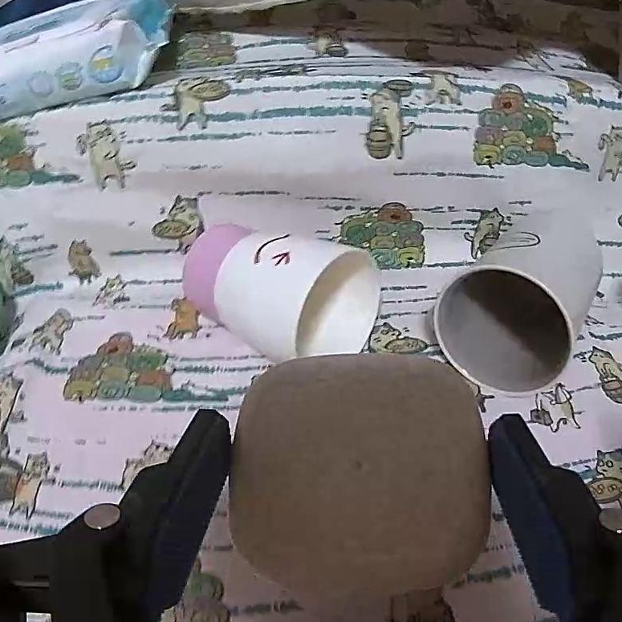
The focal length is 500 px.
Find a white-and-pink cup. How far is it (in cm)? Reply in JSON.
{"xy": [289, 291], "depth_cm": 25.2}
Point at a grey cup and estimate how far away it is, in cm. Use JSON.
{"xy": [512, 309], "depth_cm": 33.2}
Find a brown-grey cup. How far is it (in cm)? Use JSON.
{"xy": [359, 480], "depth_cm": 10.2}
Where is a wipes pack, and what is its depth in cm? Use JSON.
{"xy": [44, 64], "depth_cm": 26.0}
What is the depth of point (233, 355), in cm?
30.7
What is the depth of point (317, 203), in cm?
35.5
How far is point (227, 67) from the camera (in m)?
0.35
